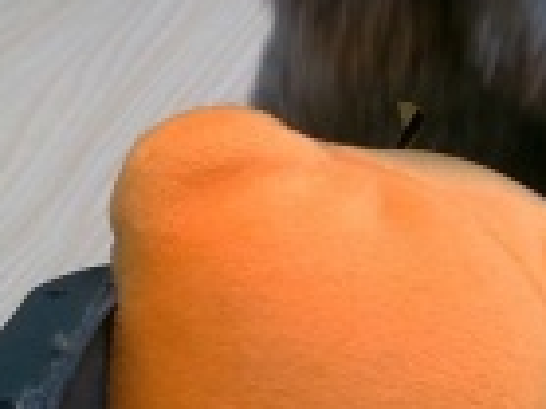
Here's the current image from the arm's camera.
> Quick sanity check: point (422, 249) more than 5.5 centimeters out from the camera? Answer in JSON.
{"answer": true}
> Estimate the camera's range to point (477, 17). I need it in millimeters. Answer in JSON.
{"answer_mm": 117}
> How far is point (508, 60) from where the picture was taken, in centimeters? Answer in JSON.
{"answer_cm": 12.0}
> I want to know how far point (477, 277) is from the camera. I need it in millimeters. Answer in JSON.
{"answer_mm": 81}
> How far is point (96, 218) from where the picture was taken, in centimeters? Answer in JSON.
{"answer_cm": 33.3}
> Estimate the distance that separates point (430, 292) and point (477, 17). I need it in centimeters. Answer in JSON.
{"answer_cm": 5.2}
